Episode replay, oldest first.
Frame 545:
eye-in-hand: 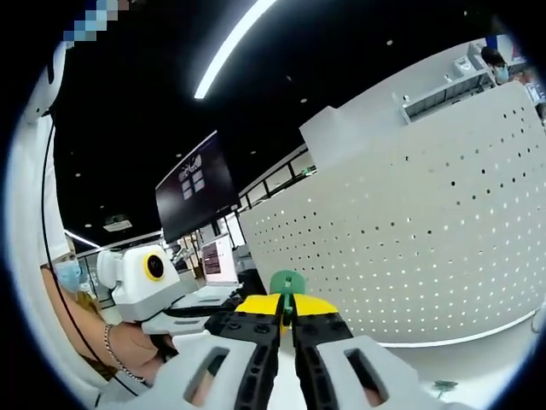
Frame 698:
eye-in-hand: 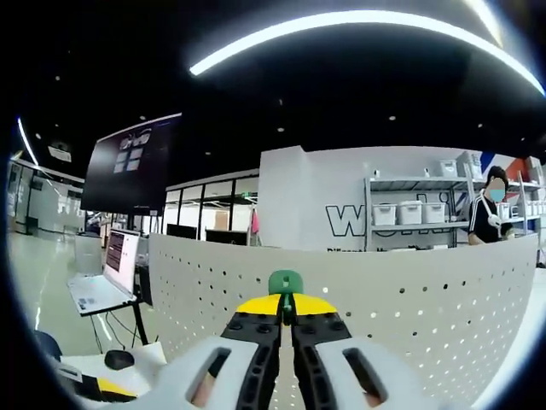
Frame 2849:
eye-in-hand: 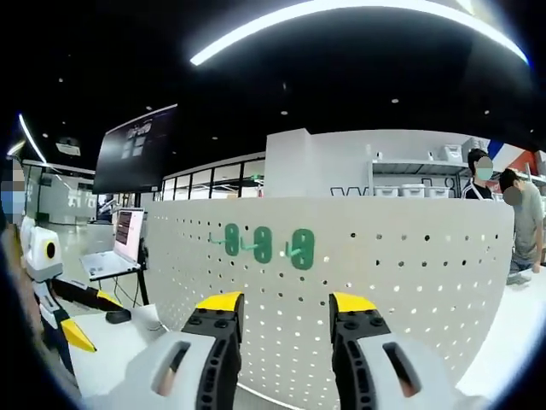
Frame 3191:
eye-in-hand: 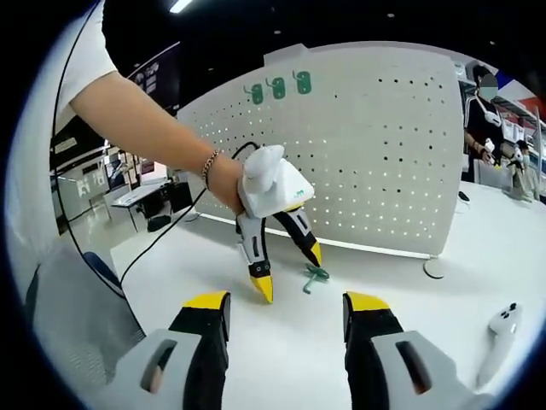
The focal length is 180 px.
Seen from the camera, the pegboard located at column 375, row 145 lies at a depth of 247 mm.
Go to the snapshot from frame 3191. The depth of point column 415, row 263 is 259 mm.
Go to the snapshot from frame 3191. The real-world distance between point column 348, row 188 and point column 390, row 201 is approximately 78 mm.
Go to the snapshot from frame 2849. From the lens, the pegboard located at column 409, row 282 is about 137 mm away.
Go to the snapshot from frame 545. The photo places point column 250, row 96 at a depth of 2193 mm.
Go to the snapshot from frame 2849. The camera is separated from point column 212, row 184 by 4479 mm.
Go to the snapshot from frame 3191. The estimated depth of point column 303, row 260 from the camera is 328 mm.
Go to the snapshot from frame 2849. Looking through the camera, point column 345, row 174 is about 2611 mm away.
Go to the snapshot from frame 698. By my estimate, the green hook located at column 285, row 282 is 120 mm from the camera.
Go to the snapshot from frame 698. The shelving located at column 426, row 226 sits 1556 mm from the camera.
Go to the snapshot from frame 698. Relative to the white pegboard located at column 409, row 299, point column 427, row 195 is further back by 1967 mm.
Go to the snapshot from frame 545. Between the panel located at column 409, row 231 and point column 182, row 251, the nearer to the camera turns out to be the panel located at column 409, row 231.
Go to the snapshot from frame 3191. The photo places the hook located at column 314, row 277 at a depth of 278 mm.
